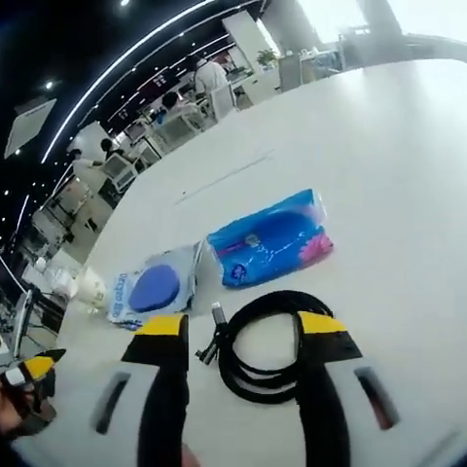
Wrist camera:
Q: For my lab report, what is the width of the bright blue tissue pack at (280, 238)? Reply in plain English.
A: Edge to edge, the bright blue tissue pack at (280, 238) spans 7.3 cm.
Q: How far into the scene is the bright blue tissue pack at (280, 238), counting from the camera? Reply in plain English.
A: The bright blue tissue pack at (280, 238) sits 22.0 cm from the camera.
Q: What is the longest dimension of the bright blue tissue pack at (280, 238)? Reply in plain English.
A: The actual length of the bright blue tissue pack at (280, 238) is close to 12.3 cm.
